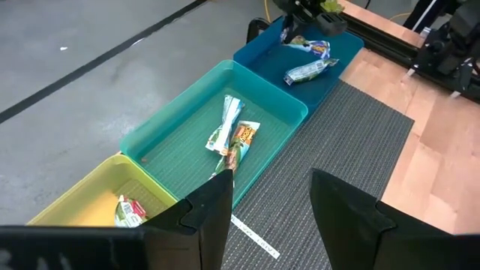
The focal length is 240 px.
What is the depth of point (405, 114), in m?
0.522
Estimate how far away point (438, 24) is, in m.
0.747
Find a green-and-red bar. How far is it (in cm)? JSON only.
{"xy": [129, 211], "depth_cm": 34.2}
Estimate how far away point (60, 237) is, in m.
0.035
